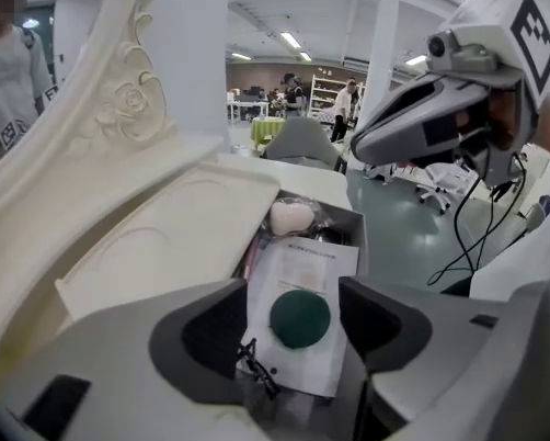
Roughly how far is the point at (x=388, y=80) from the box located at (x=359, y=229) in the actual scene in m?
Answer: 2.429
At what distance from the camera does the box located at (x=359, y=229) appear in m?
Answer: 0.198
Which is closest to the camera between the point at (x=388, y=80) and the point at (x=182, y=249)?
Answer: point at (x=182, y=249)
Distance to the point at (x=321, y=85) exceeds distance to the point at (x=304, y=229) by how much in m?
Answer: 3.114
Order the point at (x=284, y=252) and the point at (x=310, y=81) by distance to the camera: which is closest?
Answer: point at (x=284, y=252)
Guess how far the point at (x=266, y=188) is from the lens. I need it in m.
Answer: 0.211
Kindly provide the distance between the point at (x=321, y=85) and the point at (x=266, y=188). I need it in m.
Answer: 4.777
